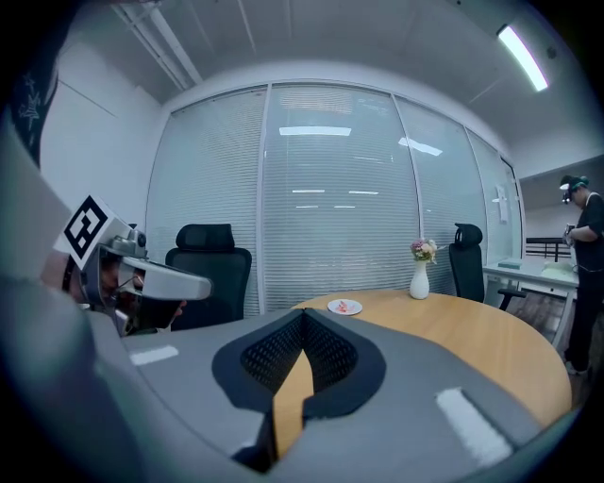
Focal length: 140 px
Give the depth of the spot at pixel (363, 274) relative to the camera.
Answer: The depth is 0.864 meters.
Work out how far the spot at pixel (426, 222) is from the camera's viewpoint.
Answer: It's roughly 0.842 meters from the lens.
please estimate depth for the spot at pixel (377, 174)
Answer: Roughly 0.862 meters from the viewpoint.
From the spot at pixel (377, 174), how far is the spot at pixel (222, 284)?
Answer: Straight line: 1.196 meters.
Camera-wise, the spot at pixel (218, 189) or the spot at pixel (222, 284), which is closer?
Answer: The spot at pixel (222, 284) is in front.
What's the distance from my viewpoint to the spot at pixel (266, 170)?
Answer: It's roughly 0.884 meters from the lens.
Tell me the distance from the viewpoint to the spot at pixel (313, 220).
Answer: Roughly 0.874 meters.
